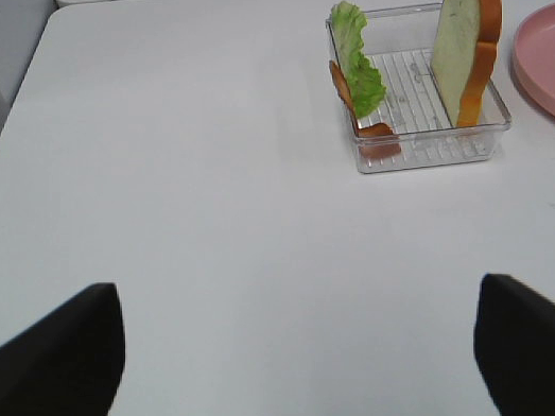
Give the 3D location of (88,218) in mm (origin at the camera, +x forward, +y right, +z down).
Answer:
(462, -163, 8)

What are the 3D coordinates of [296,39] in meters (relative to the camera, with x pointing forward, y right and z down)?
(0.601, 0.022, -0.196)

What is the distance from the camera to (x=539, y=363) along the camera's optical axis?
94 mm

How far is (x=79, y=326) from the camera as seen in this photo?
10.0 cm

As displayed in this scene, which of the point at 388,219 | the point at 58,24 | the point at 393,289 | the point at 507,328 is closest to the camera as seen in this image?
the point at 507,328

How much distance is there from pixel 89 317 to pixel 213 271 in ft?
1.039

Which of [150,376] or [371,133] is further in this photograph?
[371,133]

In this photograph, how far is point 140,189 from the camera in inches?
18.81

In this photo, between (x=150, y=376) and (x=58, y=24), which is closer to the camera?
(x=150, y=376)

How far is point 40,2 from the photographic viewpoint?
65.9cm

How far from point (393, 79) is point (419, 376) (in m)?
0.314

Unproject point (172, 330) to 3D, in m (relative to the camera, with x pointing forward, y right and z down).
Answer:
(0.392, -0.076, 0.089)

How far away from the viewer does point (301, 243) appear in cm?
42.9

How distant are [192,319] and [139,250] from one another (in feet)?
0.264

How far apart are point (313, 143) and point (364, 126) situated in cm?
5.5

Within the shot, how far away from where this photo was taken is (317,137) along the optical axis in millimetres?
502

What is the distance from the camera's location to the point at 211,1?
2.175 feet

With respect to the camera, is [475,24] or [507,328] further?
[475,24]

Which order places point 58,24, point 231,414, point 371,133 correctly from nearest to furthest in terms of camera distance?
1. point 231,414
2. point 371,133
3. point 58,24

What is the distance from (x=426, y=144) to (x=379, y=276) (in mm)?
125

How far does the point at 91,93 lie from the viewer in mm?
566

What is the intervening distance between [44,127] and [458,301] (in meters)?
0.426

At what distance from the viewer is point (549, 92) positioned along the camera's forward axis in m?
0.476
